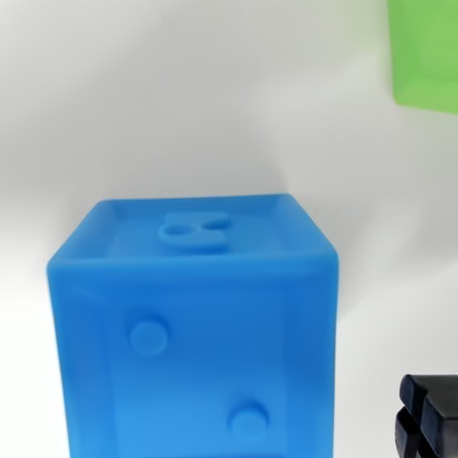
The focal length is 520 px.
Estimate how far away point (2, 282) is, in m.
0.153
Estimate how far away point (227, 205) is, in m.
0.140
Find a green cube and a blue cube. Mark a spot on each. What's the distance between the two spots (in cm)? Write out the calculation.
Green cube: pixel (456, 48), depth ≈ 10.1 cm
Blue cube: pixel (194, 304), depth ≈ 10.1 cm
Offset across the image ≈ 7.1 cm
Depth offset = 10.1 - 10.1 = 0.0 cm
Total distance = √(offset across the image² + depth offset²) = √(7.1² + 0.0²) = 7.1 cm
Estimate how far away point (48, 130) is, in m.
0.140
